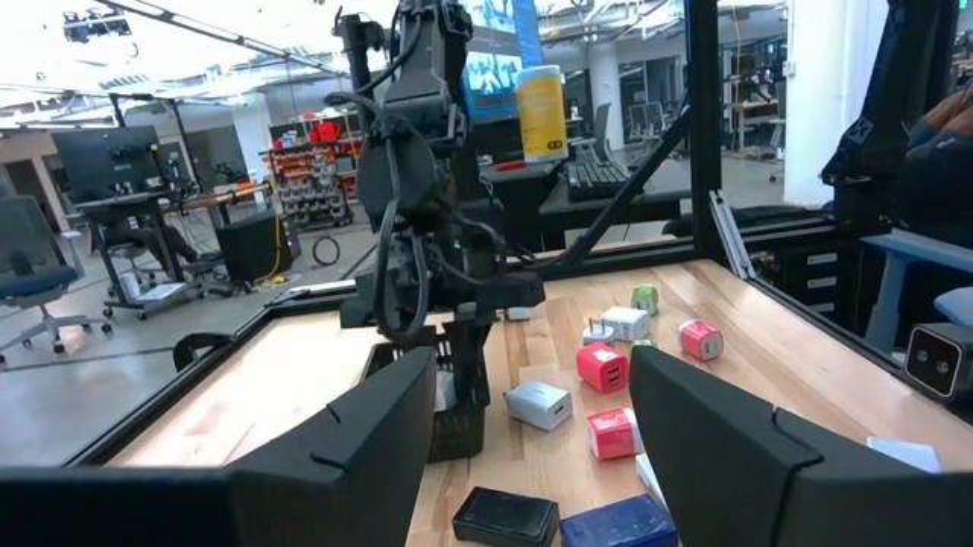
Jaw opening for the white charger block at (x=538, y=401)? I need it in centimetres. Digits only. 3.6
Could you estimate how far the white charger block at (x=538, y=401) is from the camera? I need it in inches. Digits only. 16.5
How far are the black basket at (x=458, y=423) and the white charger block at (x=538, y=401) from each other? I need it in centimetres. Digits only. 7.4
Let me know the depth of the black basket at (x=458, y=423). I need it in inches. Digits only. 15.4
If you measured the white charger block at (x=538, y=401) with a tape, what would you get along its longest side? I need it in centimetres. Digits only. 5.7
